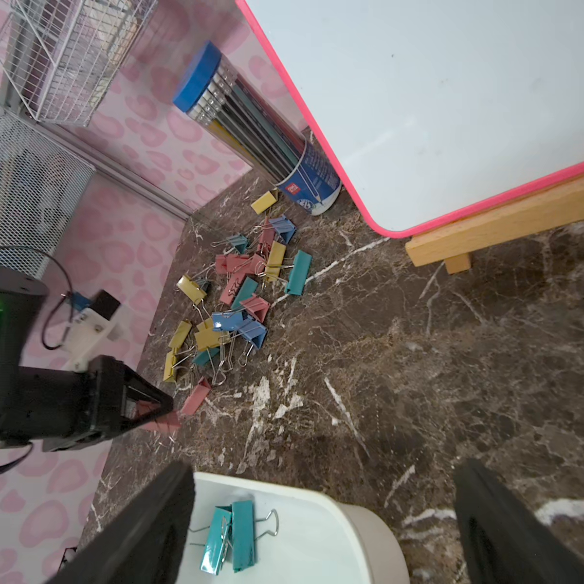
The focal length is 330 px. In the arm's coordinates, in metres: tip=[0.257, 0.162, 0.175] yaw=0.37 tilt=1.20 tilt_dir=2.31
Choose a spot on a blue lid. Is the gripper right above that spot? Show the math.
Blue lid: pixel (203, 67)
Going straight down, the gripper lands at: (508, 507)
Offset right in the image ~ -0.105 m
Offset up in the image ~ 0.318 m
Image right, in the arm's axes = (cos(yaw), sin(yaw)) = (cos(0.37), sin(0.37)) = (0.932, 0.362)
Image up, in the arm's axes = (-sin(yaw), cos(yaw)) = (-0.362, 0.932)
Move = offset right * image right + offset up * image up = -0.105 * (0.932, 0.362) + 0.318 * (-0.362, 0.932) = (-0.213, 0.258) m
Goal = tip + move = (0.257, 0.162) + (-0.213, 0.258) = (0.044, 0.420) m
Distance to move = sqrt((-0.213)**2 + 0.258**2) = 0.335 m
Lined up (within 0.02 m)? 0.335 >= 0.02, so no
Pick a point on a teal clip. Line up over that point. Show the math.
Teal clip: pixel (303, 260)
Going straight down, the gripper lands at: (508, 507)
Offset right in the image ~ -0.163 m
Offset up in the image ~ 0.252 m
Image right, in the arm's axes = (cos(yaw), sin(yaw)) = (cos(0.37), sin(0.37)) = (0.932, 0.362)
Image up, in the arm's axes = (-sin(yaw), cos(yaw)) = (-0.362, 0.932)
Move = offset right * image right + offset up * image up = -0.163 * (0.932, 0.362) + 0.252 * (-0.362, 0.932) = (-0.243, 0.176) m
Goal = tip + move = (0.257, 0.162) + (-0.243, 0.176) = (0.014, 0.338) m
Distance to move = sqrt((-0.243)**2 + 0.176**2) = 0.300 m
Lined up before moving (within 0.02 m)? 0.300 >= 0.02, so no
